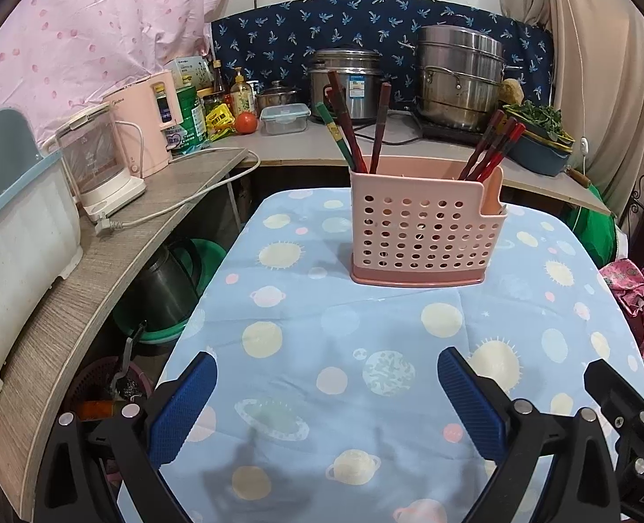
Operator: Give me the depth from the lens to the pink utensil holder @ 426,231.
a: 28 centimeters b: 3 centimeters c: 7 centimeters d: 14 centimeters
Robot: a
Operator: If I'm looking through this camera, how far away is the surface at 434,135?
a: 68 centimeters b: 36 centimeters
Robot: a
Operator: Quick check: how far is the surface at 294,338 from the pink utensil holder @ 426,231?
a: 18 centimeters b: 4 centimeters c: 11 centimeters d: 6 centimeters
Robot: a
